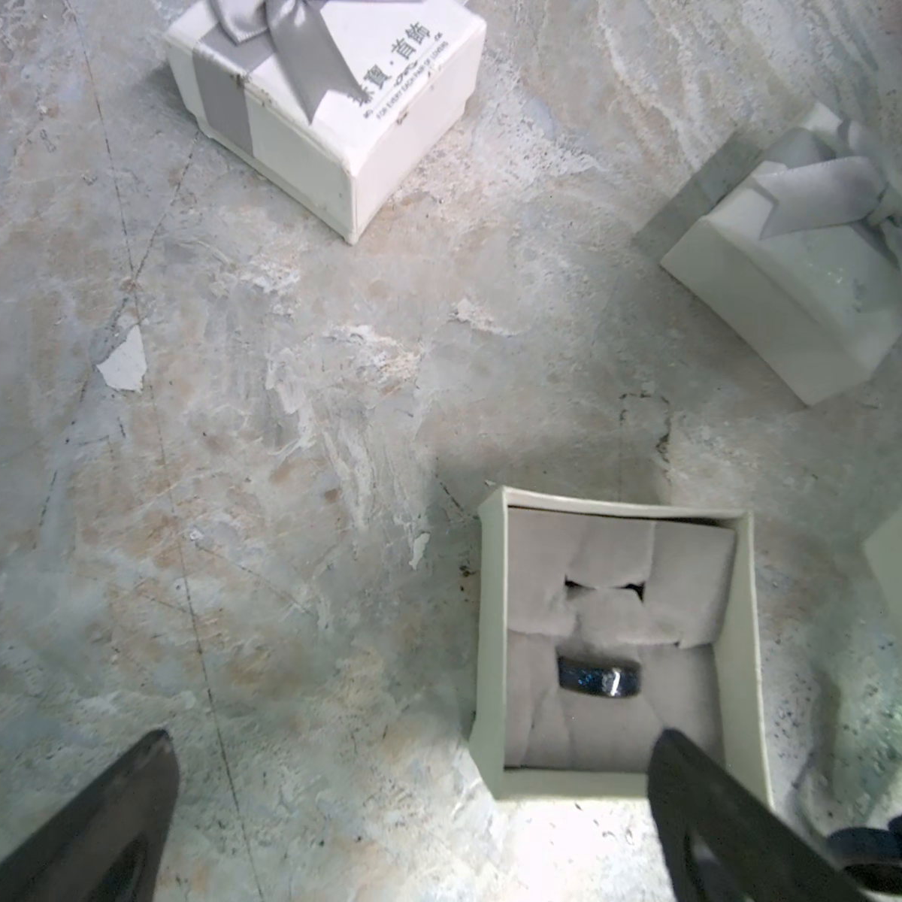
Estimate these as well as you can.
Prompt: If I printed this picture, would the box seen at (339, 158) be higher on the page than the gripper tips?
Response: Yes.

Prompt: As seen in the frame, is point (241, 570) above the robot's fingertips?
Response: Yes.

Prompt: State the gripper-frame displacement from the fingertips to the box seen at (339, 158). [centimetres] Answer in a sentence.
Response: To bring the fingertips to the box seen at (339, 158), the gripper must move 2.2 centimeters to the left, 9.5 centimeters up and 11.1 centimeters forward.

